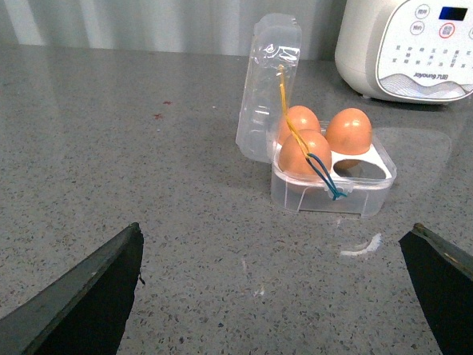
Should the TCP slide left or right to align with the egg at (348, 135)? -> right
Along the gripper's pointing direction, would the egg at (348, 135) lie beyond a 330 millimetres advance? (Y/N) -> N
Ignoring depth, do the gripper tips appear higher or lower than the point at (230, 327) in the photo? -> higher
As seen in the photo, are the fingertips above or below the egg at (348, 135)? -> below
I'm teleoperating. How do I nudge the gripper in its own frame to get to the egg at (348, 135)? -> right: 84 millimetres, down: 46 millimetres, forward: 179 millimetres
